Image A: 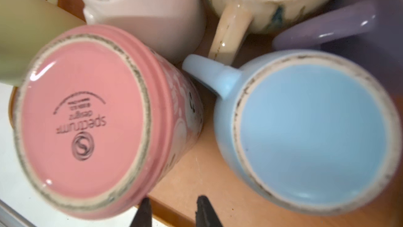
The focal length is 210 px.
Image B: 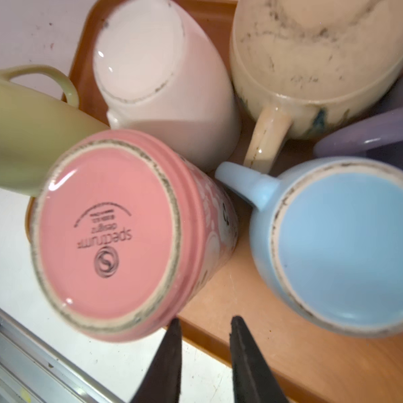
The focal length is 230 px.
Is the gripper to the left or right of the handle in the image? Left.
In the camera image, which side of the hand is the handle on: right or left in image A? Right.
